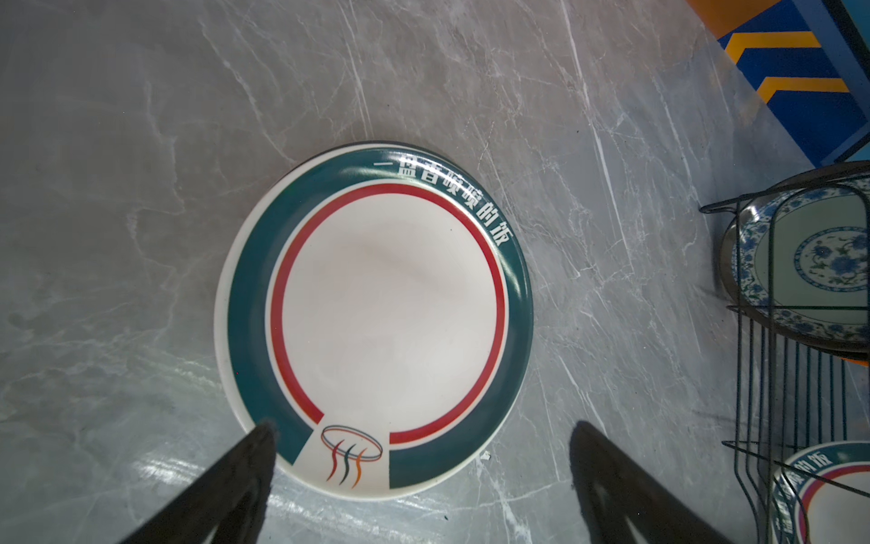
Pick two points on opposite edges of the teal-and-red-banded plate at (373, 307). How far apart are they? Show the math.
Real size: about 17.3 cm
Edge pixels: (262, 199), (488, 442)
Apparent size = sqrt((488 - 262)^2 + (442 - 199)^2) = 332 px
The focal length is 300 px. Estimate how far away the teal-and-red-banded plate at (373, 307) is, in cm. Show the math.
Depth = focal length * real size / apparent size = 300 * 17.3 / 332 = 15.6 cm
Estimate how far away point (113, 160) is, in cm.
14.9
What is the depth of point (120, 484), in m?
0.141
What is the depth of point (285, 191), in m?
0.150
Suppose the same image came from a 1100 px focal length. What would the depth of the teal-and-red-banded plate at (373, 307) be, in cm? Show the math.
Depth = focal length * real size / apparent size = 1100 * 17.3 / 332 = 57.3 cm
